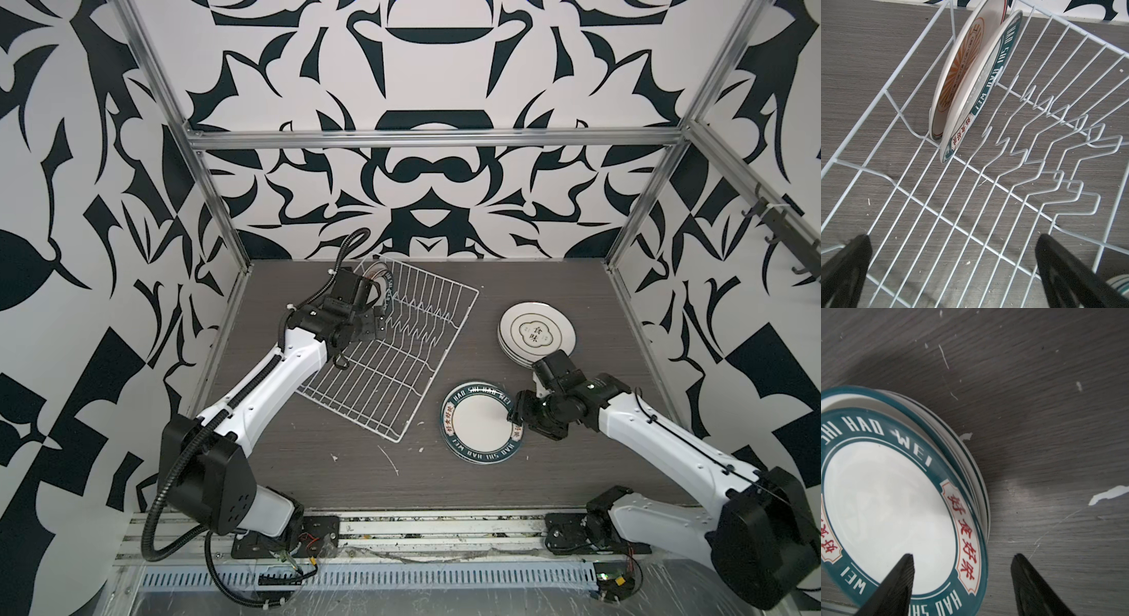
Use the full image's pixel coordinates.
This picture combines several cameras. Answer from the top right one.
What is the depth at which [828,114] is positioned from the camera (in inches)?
10.35

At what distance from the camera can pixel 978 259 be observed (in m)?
0.265

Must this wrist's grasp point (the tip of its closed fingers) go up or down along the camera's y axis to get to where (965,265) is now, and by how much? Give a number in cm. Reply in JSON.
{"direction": "down", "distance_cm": 10.8}

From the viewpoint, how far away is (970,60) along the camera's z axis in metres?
0.173

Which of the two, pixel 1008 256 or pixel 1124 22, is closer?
pixel 1008 256

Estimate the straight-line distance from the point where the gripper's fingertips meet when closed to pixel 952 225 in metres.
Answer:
0.181

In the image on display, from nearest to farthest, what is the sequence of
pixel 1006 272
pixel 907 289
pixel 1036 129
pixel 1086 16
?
pixel 907 289 < pixel 1006 272 < pixel 1036 129 < pixel 1086 16

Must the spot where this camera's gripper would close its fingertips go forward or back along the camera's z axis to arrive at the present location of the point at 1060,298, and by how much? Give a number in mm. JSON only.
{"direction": "back", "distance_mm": 23}

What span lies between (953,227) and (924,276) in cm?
7.7

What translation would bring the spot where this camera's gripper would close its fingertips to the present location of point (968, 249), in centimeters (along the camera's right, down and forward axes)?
(0.3, 8.7, 17.0)

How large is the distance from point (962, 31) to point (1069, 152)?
0.898 feet

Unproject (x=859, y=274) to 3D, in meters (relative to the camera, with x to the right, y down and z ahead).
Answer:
(-0.062, 0.061, 0.086)

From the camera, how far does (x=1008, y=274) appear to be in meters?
0.272

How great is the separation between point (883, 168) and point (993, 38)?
0.233 metres

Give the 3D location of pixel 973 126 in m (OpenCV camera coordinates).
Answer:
(-0.005, -0.046, 0.304)

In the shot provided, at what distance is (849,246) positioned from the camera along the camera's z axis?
0.080 metres

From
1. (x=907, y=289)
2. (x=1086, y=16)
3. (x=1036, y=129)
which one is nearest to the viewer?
(x=907, y=289)

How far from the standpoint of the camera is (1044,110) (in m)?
0.329

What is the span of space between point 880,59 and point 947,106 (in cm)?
23.1

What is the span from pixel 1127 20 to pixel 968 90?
547 mm

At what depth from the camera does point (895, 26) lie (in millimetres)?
318

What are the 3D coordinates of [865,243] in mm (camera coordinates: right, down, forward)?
(-63, 48, 91)

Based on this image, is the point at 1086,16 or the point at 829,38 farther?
the point at 1086,16

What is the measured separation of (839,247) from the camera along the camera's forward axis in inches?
8.85

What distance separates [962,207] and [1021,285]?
13.5 centimetres

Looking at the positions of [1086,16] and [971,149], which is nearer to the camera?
[971,149]

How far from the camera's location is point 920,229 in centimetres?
25.7
